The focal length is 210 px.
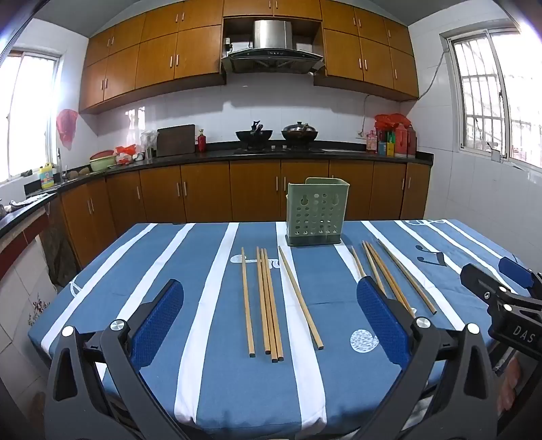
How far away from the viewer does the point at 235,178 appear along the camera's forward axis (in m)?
1.52

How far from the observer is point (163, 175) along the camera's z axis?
1441 millimetres

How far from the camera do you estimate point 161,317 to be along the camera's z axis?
78 mm

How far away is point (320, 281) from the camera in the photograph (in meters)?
0.35

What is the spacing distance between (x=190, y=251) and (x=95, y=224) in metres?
1.48

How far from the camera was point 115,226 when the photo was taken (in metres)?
1.53

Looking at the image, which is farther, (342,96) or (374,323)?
(342,96)

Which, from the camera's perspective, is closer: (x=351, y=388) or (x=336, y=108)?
(x=351, y=388)

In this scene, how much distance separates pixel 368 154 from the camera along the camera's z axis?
5.428 ft

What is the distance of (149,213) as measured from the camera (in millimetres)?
1535

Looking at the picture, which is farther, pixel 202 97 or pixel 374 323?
pixel 202 97

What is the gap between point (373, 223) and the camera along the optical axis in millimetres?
593

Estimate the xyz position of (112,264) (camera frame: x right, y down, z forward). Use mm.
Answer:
(-353, 100, 362)

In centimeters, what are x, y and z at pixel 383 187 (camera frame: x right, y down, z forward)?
(99.7, -28.8, 164.1)

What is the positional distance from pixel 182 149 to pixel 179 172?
21.83 inches

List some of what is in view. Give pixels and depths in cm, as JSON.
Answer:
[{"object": "green plastic utensil holder", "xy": [317, 212], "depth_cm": 44.3}, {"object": "blue cloth", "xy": [217, 389], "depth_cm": 16.1}]

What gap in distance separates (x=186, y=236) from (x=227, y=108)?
174.0cm

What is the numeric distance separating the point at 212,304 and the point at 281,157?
134.7 cm
